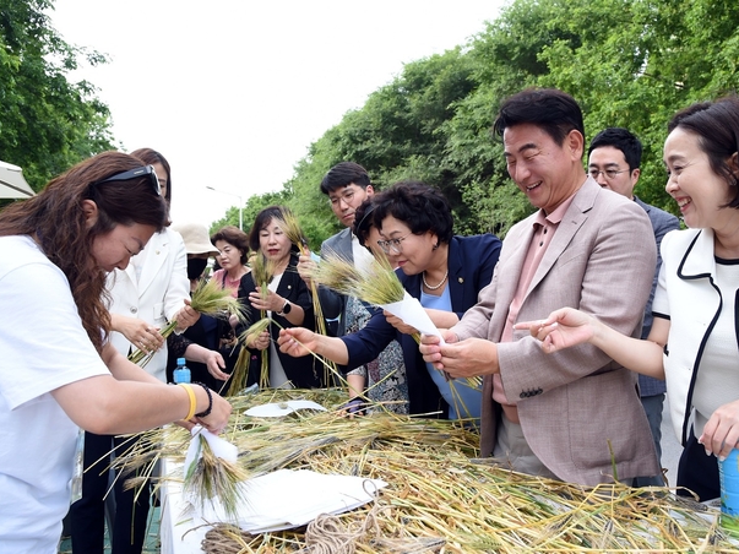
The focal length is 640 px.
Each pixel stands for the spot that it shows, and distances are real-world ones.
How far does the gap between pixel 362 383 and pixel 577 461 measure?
1523 millimetres

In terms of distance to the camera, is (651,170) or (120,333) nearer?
(120,333)

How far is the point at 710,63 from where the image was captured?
38.5 ft

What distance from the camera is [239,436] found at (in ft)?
7.75

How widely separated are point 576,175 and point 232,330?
3050 millimetres

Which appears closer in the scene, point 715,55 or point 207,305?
point 207,305

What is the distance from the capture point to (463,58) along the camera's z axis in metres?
27.9

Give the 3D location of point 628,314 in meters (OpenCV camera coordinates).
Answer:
(0.71, 0.10, 1.74)

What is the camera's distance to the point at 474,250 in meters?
2.64

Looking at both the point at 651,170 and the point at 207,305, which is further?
the point at 651,170

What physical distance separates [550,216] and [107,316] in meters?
1.37

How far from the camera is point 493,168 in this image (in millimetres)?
23358

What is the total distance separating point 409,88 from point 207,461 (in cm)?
2934

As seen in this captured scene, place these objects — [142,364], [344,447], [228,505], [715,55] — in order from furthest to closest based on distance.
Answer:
[715,55], [142,364], [344,447], [228,505]

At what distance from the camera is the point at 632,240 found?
69.3 inches

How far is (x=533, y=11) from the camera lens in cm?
2333

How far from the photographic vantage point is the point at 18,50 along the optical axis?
573 inches

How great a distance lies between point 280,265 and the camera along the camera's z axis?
13.6 feet

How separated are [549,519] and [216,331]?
334 cm

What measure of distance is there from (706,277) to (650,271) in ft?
0.60

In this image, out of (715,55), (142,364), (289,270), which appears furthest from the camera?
(715,55)

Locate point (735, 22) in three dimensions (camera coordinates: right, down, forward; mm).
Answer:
(6334, -4396, 10940)

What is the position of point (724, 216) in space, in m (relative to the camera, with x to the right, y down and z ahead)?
(0.89, -0.15, 1.59)
